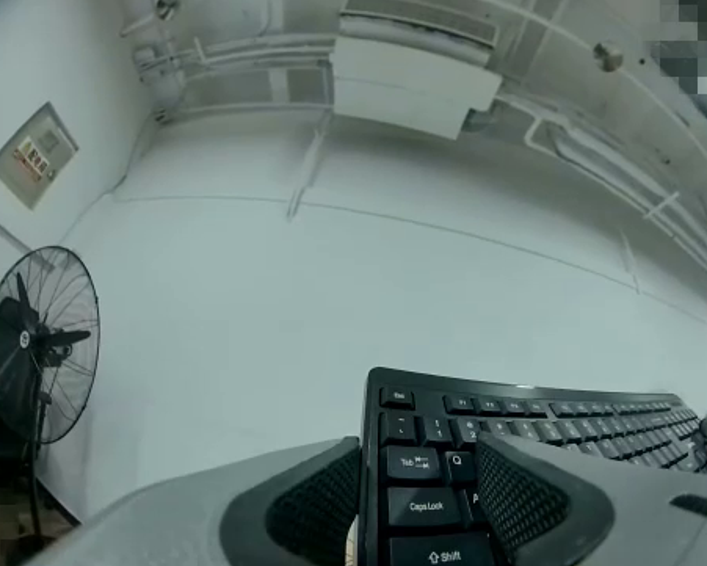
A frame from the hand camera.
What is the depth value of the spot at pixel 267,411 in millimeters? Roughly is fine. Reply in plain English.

The spot at pixel 267,411 has a depth from the camera of 827 mm.

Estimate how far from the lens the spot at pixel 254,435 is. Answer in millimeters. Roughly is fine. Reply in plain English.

Along the camera's viewing axis, the spot at pixel 254,435 is 786 mm out.

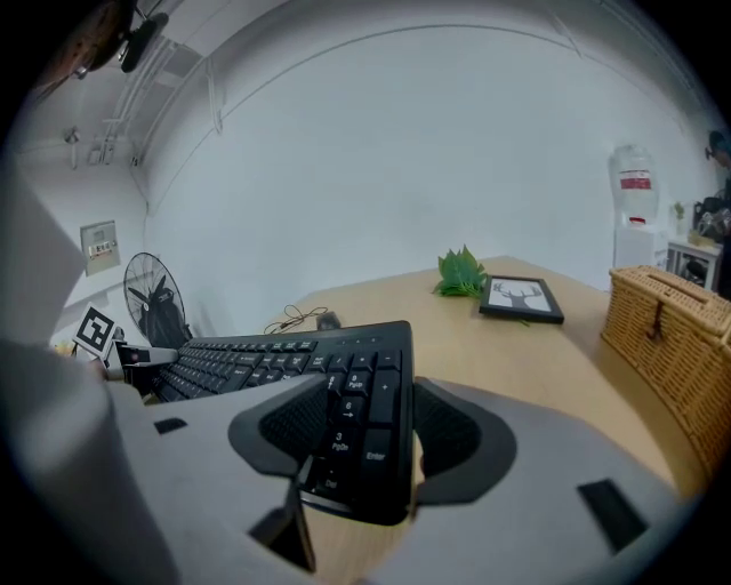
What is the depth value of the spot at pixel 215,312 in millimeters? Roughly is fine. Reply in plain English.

The spot at pixel 215,312 has a depth from the camera of 1171 mm.

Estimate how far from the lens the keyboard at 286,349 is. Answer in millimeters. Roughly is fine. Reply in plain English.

Along the camera's viewing axis, the keyboard at 286,349 is 142 mm out.

